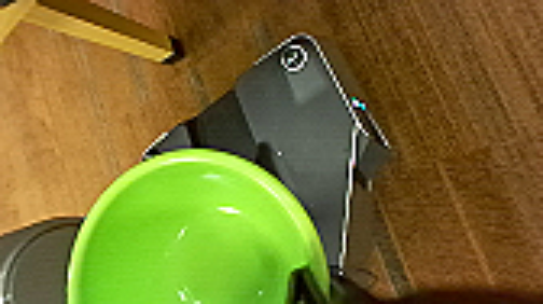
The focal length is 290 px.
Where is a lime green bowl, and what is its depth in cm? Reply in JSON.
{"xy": [195, 234], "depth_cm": 17.6}
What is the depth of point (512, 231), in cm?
70.0
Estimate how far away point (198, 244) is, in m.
0.174
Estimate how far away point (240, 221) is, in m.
0.173
